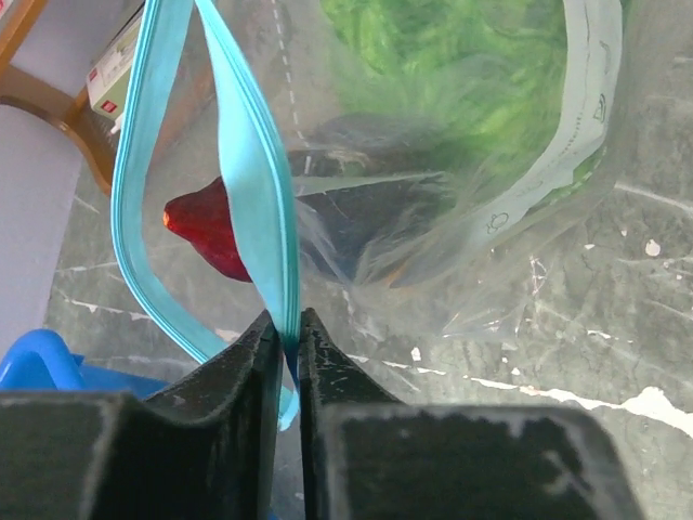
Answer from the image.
- pixel [663, 424] distance from viewpoint: 23.9 cm.
- depth reading for pixel [658, 231]: 25.7 cm.
- pixel [659, 79] distance from viewpoint: 27.2 cm.
